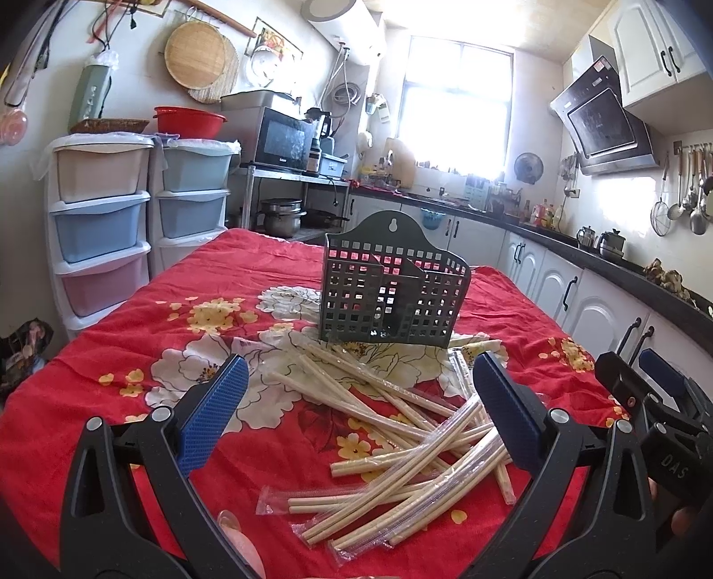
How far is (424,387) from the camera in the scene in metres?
0.262

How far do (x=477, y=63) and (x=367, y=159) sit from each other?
65.85 inches

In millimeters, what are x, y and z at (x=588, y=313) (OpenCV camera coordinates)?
(706, 88, 607)

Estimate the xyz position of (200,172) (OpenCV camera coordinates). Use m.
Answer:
(-0.528, -0.379, 0.770)

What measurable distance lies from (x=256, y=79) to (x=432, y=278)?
158.6 centimetres

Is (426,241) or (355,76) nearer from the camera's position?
(426,241)

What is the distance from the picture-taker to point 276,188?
1.795 metres

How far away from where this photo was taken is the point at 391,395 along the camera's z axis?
25.0 centimetres

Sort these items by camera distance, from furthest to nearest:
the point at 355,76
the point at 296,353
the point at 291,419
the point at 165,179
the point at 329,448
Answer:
1. the point at 355,76
2. the point at 165,179
3. the point at 296,353
4. the point at 291,419
5. the point at 329,448

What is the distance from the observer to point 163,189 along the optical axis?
693 mm

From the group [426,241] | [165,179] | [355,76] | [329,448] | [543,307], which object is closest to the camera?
[329,448]

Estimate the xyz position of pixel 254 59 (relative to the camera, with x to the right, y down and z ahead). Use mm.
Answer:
(-574, -1271, 1089)

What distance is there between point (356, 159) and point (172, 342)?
2405 mm

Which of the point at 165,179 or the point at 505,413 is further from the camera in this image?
the point at 165,179

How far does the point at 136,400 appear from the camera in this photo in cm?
16.5

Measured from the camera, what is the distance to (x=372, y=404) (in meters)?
0.237

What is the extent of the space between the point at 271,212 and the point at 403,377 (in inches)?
51.42

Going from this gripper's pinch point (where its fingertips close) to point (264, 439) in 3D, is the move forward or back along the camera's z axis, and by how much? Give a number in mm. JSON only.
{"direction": "forward", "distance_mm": 45}

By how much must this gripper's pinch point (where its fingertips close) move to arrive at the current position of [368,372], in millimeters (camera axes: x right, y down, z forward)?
(13, 55, 138)

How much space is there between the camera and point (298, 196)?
2123 mm

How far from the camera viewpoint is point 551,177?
6.340 feet

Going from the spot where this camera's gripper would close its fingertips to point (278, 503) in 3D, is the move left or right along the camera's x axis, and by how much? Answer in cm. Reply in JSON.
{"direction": "left", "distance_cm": 4.8}

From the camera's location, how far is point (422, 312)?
1.063ft

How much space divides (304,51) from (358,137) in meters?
0.939

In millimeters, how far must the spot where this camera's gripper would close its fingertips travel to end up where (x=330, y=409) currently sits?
118

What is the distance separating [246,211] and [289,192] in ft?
3.415

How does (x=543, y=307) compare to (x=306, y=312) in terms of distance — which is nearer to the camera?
(x=306, y=312)
